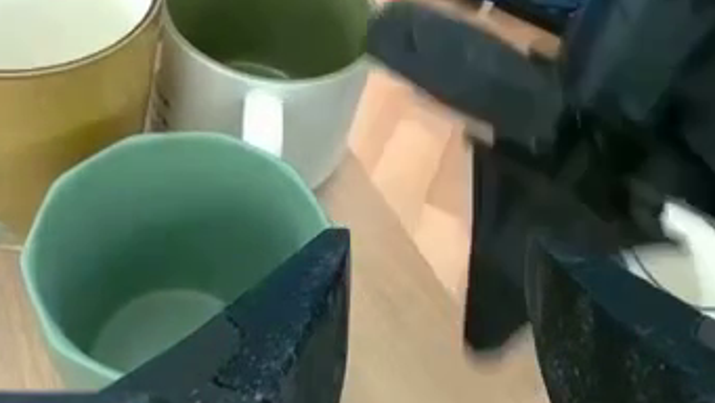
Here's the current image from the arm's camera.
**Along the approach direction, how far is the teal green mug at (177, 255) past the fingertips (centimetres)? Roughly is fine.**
approx. 14 cm

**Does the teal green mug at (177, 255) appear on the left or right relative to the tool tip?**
left

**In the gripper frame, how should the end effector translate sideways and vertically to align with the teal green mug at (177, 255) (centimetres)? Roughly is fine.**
9 cm to the left; 8 cm down

